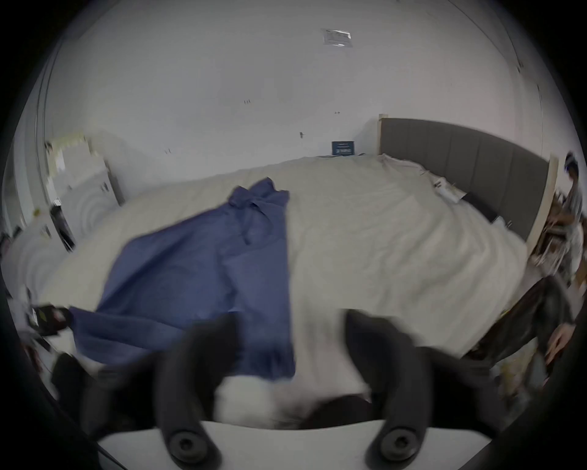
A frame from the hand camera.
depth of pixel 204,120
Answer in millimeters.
918
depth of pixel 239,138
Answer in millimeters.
1033
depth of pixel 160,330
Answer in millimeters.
199
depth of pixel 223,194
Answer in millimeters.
663
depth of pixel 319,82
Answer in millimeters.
884
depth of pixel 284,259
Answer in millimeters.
322
